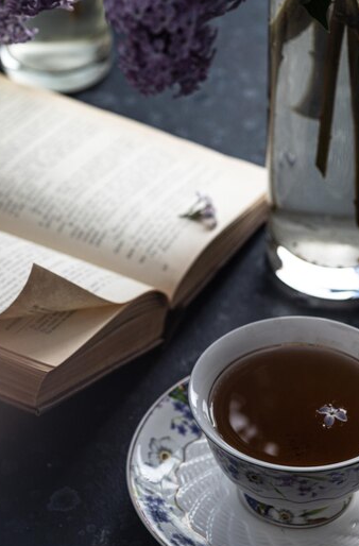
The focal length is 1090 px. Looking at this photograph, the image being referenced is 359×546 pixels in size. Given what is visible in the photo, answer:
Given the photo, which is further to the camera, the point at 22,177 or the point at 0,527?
the point at 22,177

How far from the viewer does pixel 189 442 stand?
78cm

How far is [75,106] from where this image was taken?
1104 mm

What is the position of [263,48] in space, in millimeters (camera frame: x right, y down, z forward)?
(100, -267, 1288)

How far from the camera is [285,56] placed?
0.82 meters

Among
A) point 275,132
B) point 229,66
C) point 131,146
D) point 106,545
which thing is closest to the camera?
point 106,545

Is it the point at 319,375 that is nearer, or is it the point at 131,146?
the point at 319,375

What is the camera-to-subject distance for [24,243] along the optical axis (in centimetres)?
90

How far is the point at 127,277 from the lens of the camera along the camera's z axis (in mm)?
890

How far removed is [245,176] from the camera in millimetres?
1015

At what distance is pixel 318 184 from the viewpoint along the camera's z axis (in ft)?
2.82

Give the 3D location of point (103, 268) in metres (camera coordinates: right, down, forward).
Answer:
(-0.06, 0.00, 0.91)

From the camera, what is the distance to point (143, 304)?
33.3 inches

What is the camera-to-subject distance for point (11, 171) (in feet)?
3.29

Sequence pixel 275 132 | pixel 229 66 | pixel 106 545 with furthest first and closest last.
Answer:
pixel 229 66 → pixel 275 132 → pixel 106 545

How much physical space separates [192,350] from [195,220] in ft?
0.42

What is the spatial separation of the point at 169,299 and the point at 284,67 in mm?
204

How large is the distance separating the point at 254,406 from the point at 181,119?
0.49 meters

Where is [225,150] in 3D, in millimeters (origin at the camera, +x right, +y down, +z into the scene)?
(47, -125, 1108)

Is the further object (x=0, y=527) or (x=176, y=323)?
(x=176, y=323)

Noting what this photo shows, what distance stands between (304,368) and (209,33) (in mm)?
288

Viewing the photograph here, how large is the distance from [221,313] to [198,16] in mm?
418

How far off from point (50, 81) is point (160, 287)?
1.29 feet
